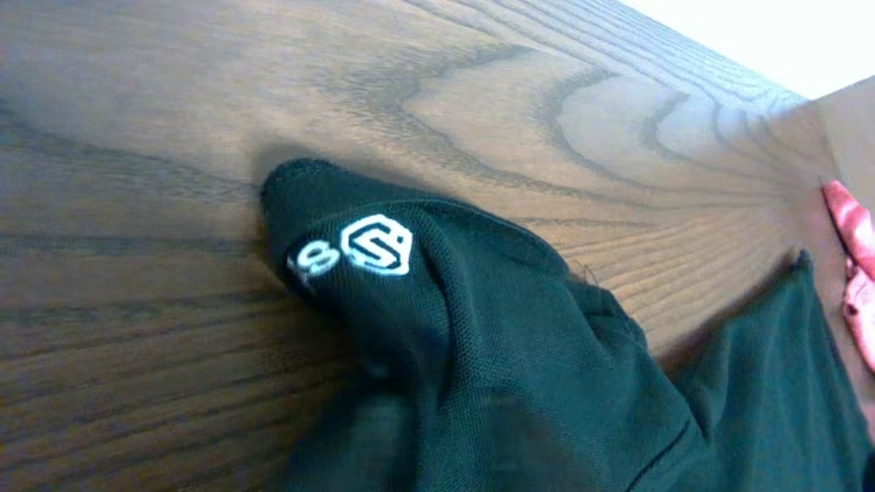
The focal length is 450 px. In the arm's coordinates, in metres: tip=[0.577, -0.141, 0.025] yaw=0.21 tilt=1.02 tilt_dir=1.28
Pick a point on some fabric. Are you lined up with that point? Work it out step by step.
Fabric: at (435, 295)
Going straight down, the gripper lands at: (422, 404)
Error right in the image ~ 0.004 m
Error up in the image ~ 0.026 m
Image right, in the arm's axes = (cos(yaw), sin(yaw)) = (cos(0.21), sin(0.21)) = (0.978, 0.208)
Image up, in the arm's axes = (-sin(yaw), cos(yaw)) = (-0.208, 0.978)
Move = error right * image right + error up * image up = 0.004 * (0.978, 0.208) + 0.026 * (-0.208, 0.978) = (-0.001, 0.026) m
New position = tip + move = (0.577, -0.141) + (-0.001, 0.026) = (0.576, -0.115) m
Length of the move = sqrt((-0.001)**2 + 0.026**2) = 0.026 m
Lined up (within 0.02 m)? 0.026 >= 0.02, so no
